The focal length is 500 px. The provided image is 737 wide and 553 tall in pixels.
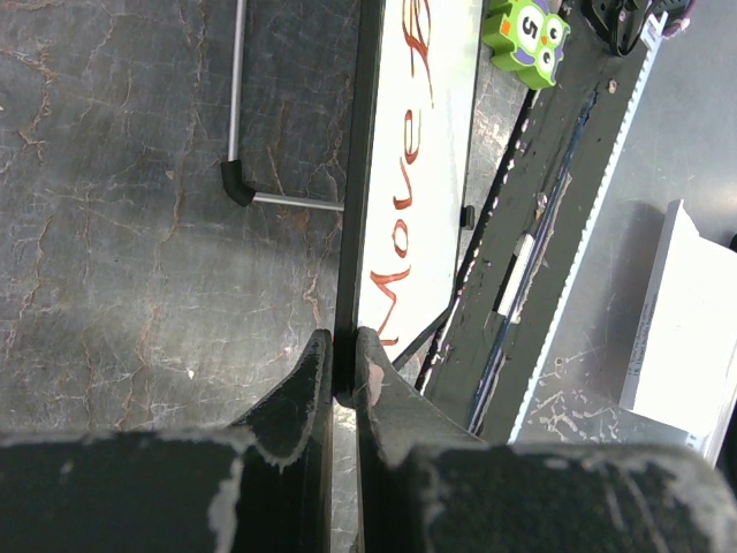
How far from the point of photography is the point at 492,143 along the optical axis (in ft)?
1.229

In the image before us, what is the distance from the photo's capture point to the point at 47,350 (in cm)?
22.7

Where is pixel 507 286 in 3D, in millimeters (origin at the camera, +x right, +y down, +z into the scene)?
(112, 8, 406)

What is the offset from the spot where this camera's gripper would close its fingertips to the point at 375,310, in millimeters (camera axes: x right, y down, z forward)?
(9, -9, 2)

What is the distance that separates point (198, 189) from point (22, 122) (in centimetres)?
8.1

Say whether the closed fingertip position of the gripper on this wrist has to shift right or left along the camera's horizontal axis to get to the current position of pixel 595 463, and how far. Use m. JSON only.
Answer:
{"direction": "right", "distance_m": 0.022}

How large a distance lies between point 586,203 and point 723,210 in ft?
0.925

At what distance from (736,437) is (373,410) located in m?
0.901

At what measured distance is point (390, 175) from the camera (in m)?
0.150

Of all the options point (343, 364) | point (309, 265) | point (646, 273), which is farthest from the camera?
point (646, 273)

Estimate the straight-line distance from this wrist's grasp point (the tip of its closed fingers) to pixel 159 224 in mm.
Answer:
147

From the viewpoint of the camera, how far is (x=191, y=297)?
262mm

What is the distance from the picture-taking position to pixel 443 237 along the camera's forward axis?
262 mm

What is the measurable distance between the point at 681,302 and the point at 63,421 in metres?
0.554

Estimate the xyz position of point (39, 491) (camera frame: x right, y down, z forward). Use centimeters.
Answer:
(-2.2, 1.4, 3.1)

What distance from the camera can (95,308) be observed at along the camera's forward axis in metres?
0.236

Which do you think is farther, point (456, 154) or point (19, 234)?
point (456, 154)

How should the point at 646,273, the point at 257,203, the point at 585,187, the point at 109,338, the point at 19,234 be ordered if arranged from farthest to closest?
the point at 646,273 > the point at 585,187 > the point at 257,203 > the point at 109,338 > the point at 19,234

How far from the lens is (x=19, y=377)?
0.221 m

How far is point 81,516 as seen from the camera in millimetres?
30

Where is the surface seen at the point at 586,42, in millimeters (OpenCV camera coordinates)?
(182, -196, 420)

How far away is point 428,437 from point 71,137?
0.736ft

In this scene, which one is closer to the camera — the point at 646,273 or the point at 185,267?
the point at 185,267

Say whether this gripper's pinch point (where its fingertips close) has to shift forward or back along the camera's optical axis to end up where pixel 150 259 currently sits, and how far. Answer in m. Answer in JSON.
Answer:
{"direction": "forward", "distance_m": 0.099}

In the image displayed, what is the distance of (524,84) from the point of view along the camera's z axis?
38.5 cm

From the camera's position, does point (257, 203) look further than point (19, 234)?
Yes
